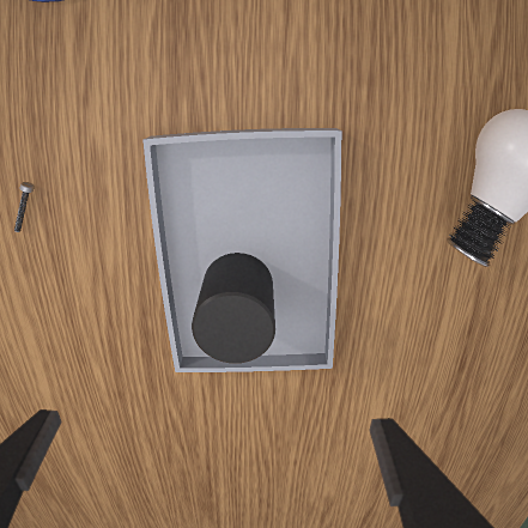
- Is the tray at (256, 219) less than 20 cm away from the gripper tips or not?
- yes
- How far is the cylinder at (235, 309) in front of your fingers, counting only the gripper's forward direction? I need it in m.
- about 0.074 m
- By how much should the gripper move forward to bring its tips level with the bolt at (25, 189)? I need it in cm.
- about 11.4 cm
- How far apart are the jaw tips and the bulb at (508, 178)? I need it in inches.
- about 6.1 in
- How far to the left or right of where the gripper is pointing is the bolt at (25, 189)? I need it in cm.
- 10.5 cm to the left
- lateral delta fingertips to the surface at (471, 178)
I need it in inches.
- 4.8 in to the right
